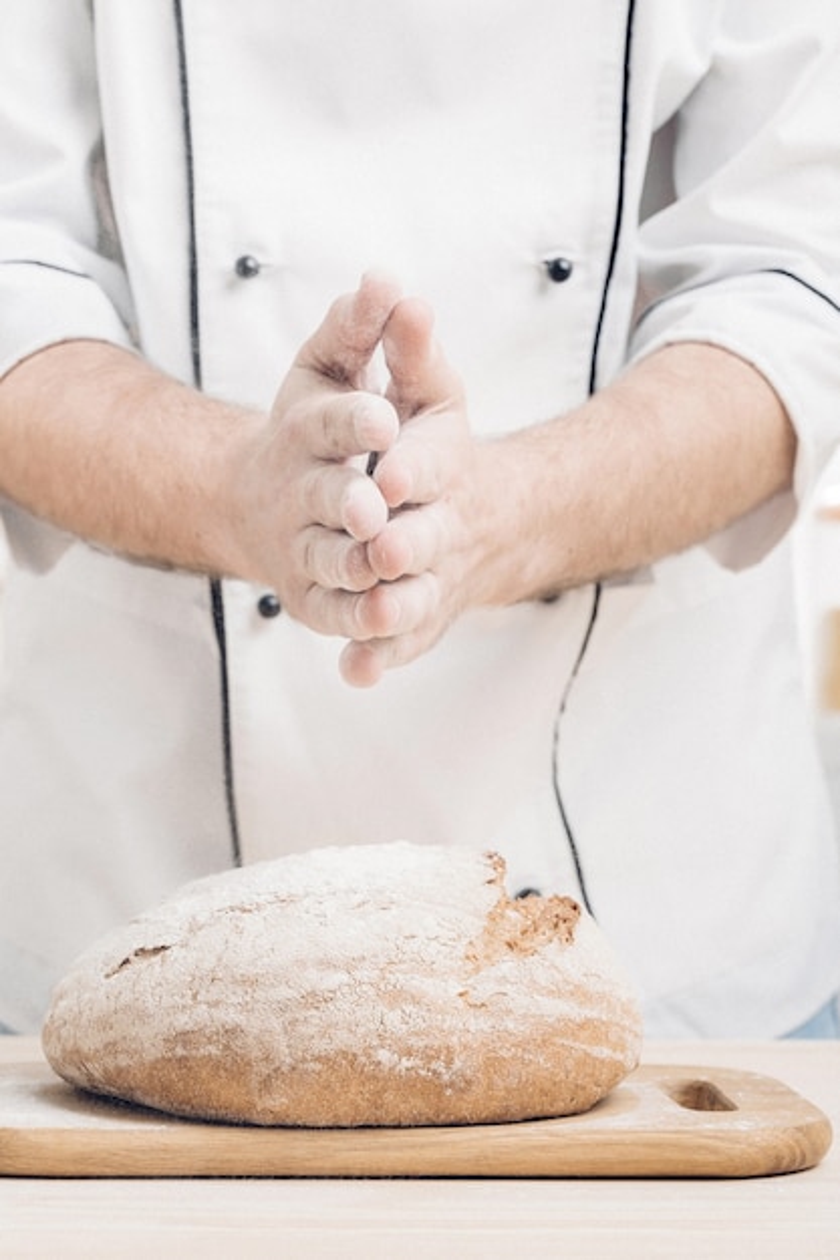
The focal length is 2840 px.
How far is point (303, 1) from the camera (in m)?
1.788
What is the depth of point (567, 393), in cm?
181.5
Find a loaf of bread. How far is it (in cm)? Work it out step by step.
Pixel: (349, 997)
Edges: (55, 1001), (631, 993)
Span in pixels = sqrt((631 - 55)^2 + (1001 - 993)^2) = 576 px
Physical span: about 27.0 cm
Distance from the camera = focal length * physical span / span in pixels = 2840 * 27.0 / 576 = 133.1 cm
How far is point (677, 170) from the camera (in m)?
1.925
